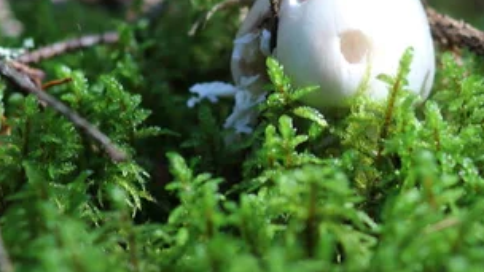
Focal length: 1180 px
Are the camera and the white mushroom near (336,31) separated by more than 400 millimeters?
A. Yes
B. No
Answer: B. No
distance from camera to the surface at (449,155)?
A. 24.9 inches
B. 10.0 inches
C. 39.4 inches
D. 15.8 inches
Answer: B. 10.0 inches
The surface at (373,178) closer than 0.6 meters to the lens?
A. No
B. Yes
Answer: B. Yes
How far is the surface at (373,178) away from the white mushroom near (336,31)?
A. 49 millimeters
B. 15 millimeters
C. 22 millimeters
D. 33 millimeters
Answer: D. 33 millimeters
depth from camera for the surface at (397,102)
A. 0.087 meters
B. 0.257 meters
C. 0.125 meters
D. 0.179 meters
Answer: B. 0.257 meters
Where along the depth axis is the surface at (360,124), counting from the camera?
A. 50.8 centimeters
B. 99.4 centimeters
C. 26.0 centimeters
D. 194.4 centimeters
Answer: C. 26.0 centimeters
